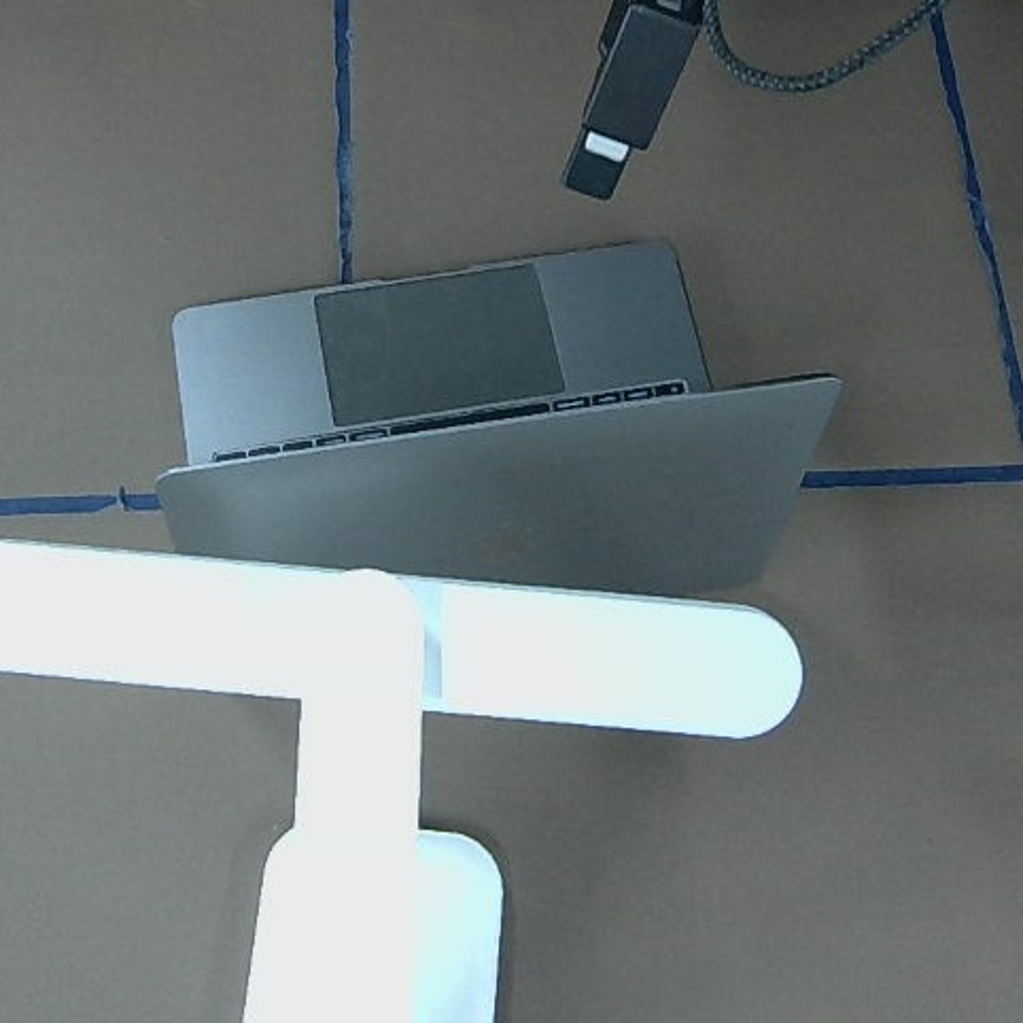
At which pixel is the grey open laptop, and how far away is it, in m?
(550, 431), 0.641 m
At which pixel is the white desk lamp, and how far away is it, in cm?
(376, 949), 41.6 cm
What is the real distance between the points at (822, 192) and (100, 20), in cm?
48.1
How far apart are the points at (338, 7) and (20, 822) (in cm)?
53.3
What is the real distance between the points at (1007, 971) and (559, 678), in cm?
43.6
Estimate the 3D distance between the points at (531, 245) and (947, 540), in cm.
29.8
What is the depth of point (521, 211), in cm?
91.7
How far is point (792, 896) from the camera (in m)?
0.755
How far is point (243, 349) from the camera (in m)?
0.854
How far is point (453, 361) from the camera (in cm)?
85.8
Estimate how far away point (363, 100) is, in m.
0.943
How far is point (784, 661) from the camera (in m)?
0.462
